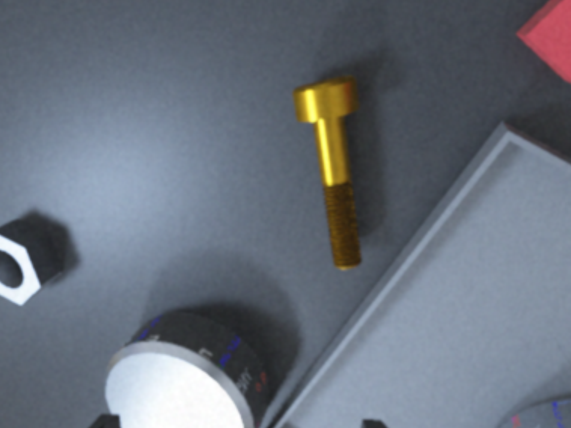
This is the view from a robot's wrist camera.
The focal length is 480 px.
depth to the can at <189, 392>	21.9 cm.
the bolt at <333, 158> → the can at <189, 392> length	12.8 cm.
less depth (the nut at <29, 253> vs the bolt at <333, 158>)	The bolt.
